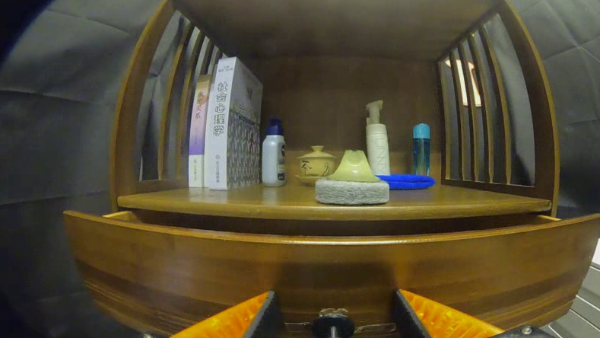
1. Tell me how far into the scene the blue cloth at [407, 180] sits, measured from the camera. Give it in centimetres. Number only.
39.8
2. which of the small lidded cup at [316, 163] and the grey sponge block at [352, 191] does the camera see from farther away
small lidded cup
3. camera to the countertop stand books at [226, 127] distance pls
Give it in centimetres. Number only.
37.9
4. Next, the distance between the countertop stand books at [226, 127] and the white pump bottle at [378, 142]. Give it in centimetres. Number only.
29.3
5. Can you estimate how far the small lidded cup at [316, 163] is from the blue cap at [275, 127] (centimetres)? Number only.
10.9
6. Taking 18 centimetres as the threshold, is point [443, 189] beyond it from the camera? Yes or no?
yes
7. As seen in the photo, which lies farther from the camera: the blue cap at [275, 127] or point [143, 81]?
blue cap at [275, 127]
